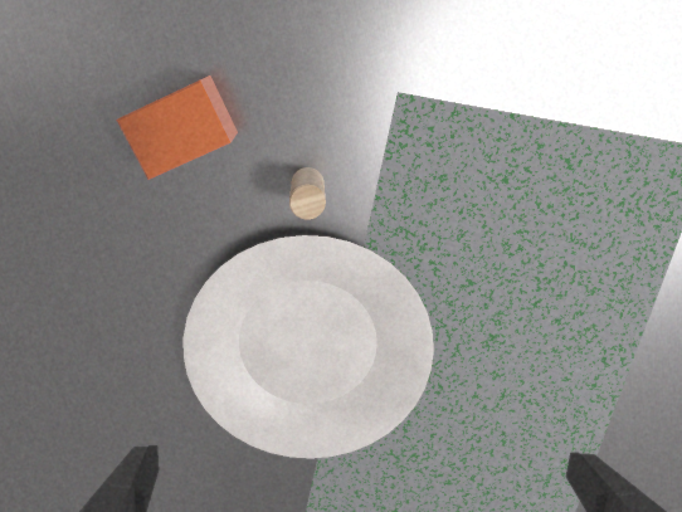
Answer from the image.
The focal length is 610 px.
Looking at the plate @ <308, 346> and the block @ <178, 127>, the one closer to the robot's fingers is the block.
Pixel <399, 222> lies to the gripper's right.
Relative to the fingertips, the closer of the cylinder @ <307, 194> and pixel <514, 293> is the cylinder @ <307, 194>.
